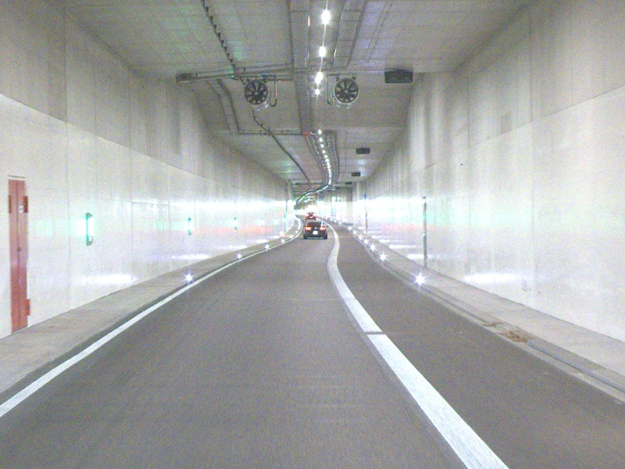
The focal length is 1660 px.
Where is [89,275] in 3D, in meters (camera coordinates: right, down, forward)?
(-3.69, 0.67, 27.42)

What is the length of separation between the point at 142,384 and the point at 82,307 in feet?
36.4

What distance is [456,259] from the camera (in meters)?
44.6

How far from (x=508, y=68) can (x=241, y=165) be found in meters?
42.8

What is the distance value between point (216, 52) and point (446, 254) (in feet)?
52.3

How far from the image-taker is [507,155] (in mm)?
32250

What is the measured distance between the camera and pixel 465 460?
10.8 metres

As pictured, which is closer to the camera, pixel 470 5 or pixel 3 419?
pixel 3 419

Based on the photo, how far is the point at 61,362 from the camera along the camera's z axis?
57.1ft

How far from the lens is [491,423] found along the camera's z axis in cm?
1278

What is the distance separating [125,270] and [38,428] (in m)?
20.2

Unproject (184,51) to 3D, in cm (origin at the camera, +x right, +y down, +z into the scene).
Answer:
(-262, -370, 3381)

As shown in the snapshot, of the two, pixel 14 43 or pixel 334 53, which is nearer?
pixel 14 43

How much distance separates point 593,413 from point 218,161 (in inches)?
1847

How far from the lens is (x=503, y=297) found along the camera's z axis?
3191 centimetres

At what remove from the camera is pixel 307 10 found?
86.9 ft

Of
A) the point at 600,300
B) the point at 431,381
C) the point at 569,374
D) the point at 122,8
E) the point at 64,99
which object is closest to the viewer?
the point at 431,381

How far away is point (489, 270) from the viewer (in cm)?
3619

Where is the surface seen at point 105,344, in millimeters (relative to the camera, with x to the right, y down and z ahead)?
(-2507, 1321, 20072)

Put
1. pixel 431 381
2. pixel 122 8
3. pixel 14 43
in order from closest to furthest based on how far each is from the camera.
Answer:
pixel 431 381
pixel 14 43
pixel 122 8

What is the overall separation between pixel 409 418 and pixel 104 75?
17959 millimetres

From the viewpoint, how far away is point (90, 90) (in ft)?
92.2
